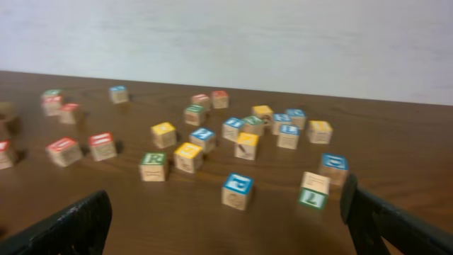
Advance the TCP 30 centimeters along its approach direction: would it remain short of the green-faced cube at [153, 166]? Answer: no
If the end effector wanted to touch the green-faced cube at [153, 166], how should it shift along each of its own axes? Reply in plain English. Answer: Shift 9.8 centimeters left, 10.8 centimeters down and 19.0 centimeters forward.
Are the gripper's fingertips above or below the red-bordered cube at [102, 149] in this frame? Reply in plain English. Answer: In the frame, the gripper's fingertips are below the red-bordered cube at [102, 149].
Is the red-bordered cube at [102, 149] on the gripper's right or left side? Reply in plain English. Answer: left
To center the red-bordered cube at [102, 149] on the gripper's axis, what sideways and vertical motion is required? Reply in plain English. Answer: Shift 19.0 centimeters left and 10.8 centimeters down.
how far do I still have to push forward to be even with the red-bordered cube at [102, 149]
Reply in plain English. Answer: Around 23.5 centimeters to go.
